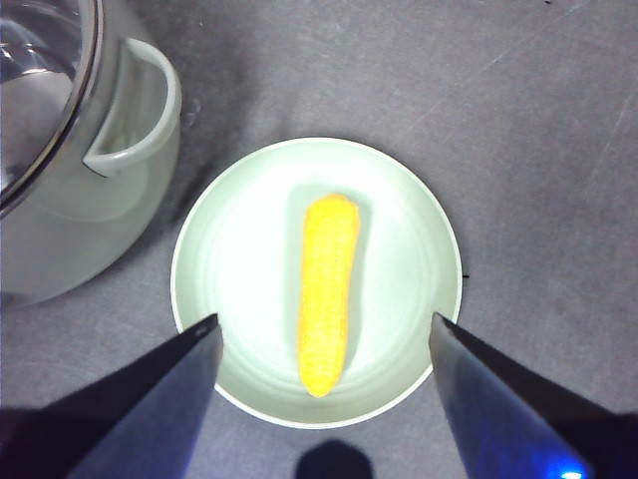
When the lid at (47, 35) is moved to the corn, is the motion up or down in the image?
down

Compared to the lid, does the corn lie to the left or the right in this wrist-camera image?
right

